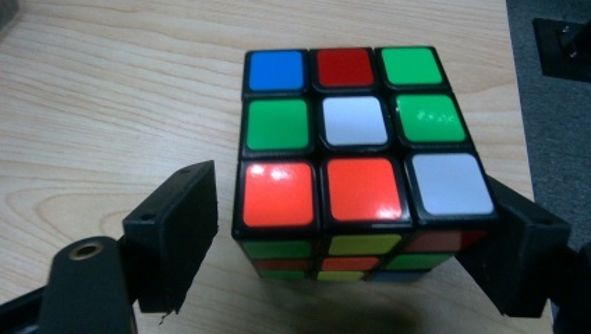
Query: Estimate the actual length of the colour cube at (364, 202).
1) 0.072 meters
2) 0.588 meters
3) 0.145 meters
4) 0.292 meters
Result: 1)
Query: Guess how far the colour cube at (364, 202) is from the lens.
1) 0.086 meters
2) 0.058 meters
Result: 2)
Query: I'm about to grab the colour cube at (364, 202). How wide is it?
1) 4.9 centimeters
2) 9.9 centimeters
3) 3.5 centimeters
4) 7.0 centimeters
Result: 1)
